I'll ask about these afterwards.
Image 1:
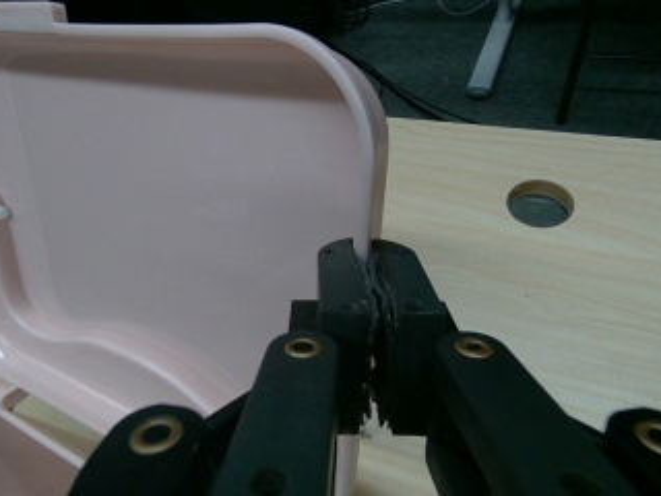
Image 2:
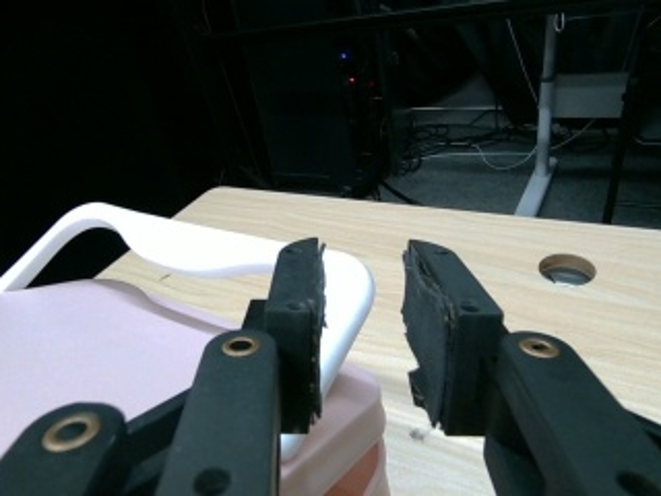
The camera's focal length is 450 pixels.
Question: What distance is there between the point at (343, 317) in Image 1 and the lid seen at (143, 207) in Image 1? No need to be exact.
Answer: 14 cm

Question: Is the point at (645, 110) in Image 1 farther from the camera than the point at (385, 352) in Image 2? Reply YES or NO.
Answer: YES

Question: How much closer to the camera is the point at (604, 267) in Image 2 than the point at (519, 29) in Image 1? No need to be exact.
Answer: 103 cm

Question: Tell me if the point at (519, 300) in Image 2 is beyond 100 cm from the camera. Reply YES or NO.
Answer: NO

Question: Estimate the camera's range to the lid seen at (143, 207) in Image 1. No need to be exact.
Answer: 19 cm

